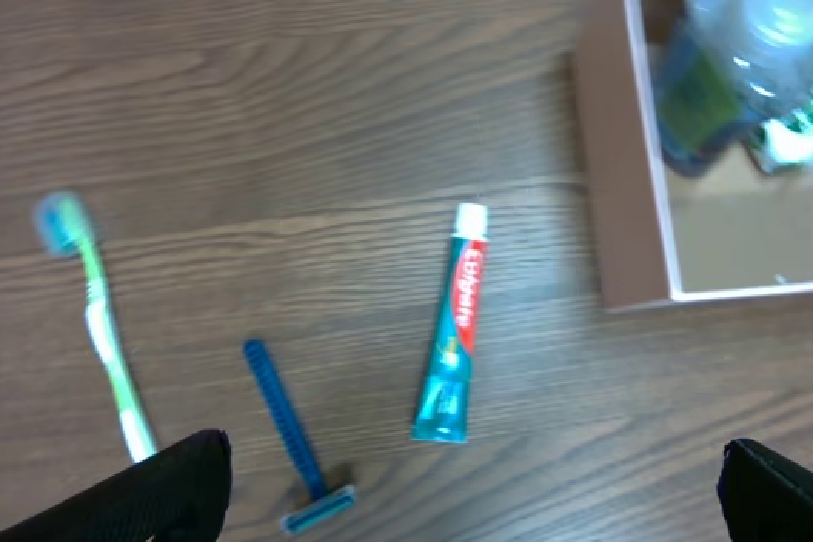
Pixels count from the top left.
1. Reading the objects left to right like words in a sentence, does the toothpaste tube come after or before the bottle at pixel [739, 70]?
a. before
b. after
a
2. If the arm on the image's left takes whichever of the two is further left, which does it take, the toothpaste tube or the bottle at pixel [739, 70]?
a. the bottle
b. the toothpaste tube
b
